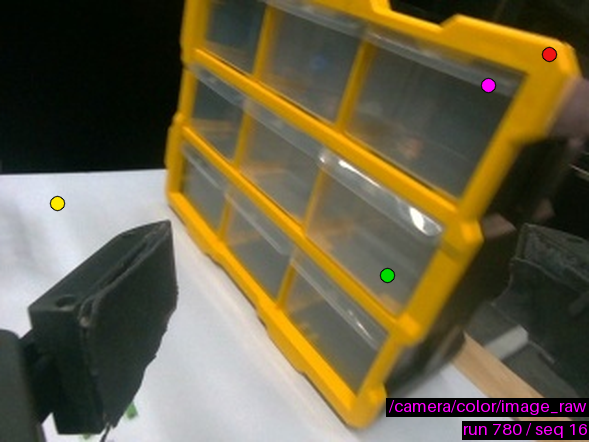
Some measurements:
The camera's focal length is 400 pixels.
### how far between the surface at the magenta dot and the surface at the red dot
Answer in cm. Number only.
3.2

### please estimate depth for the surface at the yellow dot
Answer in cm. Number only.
50.2

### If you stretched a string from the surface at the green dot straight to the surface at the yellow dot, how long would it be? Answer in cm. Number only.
42.4

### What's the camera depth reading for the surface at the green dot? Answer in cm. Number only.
29.3

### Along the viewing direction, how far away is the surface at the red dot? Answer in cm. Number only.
19.2

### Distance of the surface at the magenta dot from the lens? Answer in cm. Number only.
21.9

